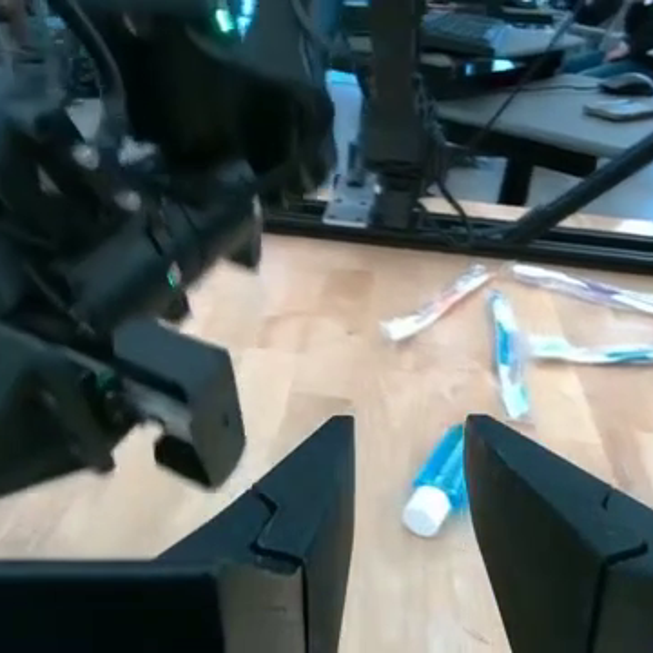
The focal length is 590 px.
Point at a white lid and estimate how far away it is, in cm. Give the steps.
Location: (428, 505)
Opposite edges: (412, 532), (440, 489)
Apparent span = sqrt((440 - 412)**2 + (532 - 489)**2) = 51 px
Real span ~ 3.0 cm
Distance = focal length * real span / apparent span = 590 * 3.0 / 51 = 34.7 cm
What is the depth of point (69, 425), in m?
0.18
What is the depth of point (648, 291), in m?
0.63
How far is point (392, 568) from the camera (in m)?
0.33
